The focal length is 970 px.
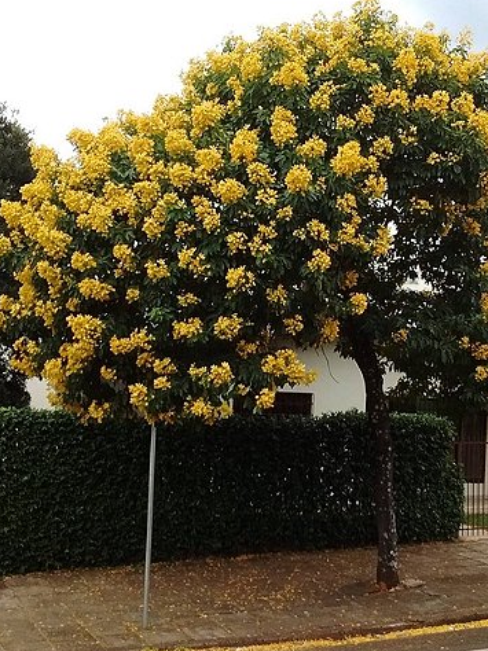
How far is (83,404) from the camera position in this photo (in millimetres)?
10942

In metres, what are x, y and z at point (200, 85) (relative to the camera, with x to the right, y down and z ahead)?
(-0.49, -2.69, 10.93)

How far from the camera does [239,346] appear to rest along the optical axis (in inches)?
377

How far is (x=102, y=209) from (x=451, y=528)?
8.62 metres

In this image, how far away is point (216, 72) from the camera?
1059cm

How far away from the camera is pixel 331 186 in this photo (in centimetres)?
912

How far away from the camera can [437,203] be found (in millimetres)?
10129

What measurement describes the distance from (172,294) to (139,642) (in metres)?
3.34

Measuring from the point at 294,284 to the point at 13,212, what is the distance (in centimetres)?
332

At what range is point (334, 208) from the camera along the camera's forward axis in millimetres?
9064

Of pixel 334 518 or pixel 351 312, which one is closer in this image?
pixel 351 312

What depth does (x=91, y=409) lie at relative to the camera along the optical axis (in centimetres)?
1075

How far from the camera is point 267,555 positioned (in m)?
13.5

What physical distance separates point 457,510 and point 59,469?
6.66 meters

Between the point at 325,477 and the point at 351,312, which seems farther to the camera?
the point at 325,477

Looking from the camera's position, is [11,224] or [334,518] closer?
[11,224]

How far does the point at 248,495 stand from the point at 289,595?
2356mm

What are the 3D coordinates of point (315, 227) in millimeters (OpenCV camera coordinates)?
(664, -912, 8973)

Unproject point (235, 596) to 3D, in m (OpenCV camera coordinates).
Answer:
(-0.09, 3.13, 11.18)

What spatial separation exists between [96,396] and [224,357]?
183 centimetres

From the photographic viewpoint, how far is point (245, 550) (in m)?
13.4
